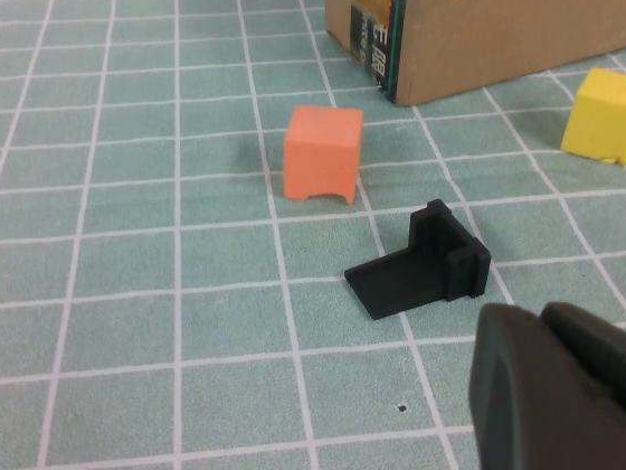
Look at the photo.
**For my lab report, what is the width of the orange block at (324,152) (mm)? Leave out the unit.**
38

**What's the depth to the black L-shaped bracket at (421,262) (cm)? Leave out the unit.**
30.9

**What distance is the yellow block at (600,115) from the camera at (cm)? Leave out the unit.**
35.5

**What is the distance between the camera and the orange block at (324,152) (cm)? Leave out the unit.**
32.9

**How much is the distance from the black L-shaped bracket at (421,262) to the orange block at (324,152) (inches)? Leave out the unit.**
2.8

